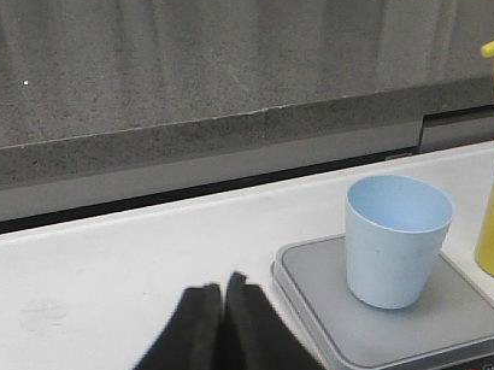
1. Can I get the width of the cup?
It measures about 0.067 m.
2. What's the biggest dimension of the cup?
Best guess, 0.101 m.
